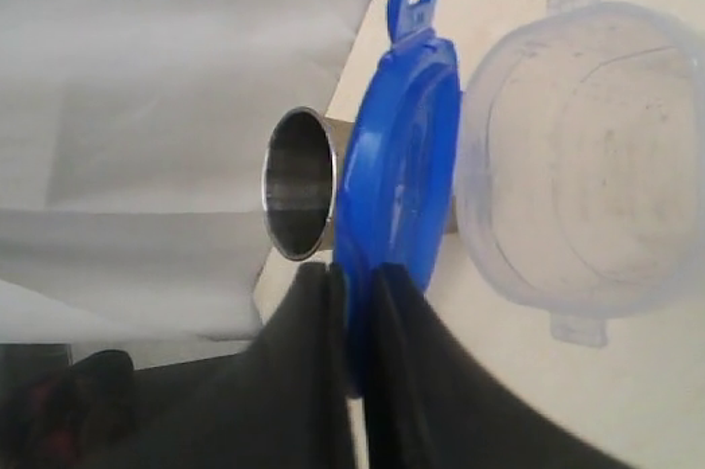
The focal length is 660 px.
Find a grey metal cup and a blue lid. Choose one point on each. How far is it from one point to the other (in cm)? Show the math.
Grey metal cup: at (302, 174), depth ≈ 42.7 cm
Blue lid: at (382, 167), depth ≈ 12.1 cm
Offset in the image plane ≈ 4.3 cm
Depth offset = 42.7 − 12.1 = 30.6 cm
Distance = √(offset in the image plane² + depth offset²) = √(4.3² + 30.6²) = 30.9 cm
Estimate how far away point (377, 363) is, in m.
0.088
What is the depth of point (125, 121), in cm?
51.6
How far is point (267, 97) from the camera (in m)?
0.567
